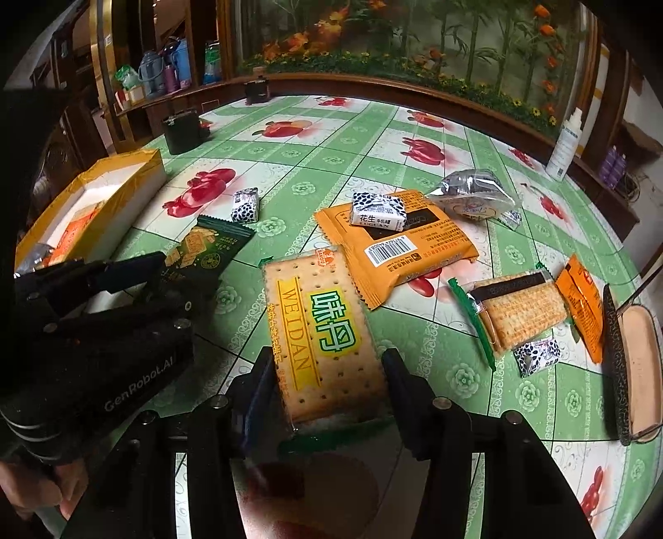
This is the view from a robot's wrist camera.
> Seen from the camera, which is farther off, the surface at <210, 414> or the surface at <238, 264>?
the surface at <238, 264>
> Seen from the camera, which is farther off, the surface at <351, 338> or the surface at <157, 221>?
the surface at <157, 221>
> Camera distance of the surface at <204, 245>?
around 6.4 inches
